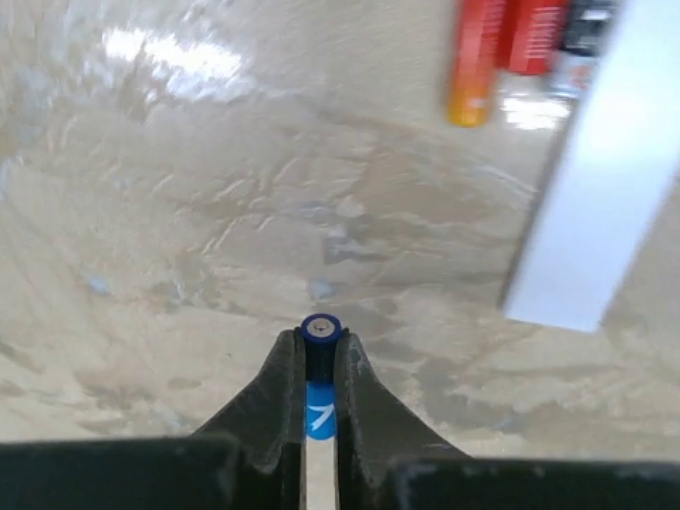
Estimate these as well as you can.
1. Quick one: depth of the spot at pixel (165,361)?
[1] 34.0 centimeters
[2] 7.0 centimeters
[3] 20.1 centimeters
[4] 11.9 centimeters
[3]
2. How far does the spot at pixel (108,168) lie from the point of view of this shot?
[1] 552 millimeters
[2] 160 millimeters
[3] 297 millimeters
[2]
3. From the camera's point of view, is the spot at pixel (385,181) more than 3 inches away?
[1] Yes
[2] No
[1]
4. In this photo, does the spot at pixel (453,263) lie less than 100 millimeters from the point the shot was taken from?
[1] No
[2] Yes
[1]
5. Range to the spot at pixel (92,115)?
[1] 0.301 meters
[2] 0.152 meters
[2]
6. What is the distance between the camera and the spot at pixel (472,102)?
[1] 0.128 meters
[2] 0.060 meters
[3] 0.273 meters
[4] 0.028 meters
[1]
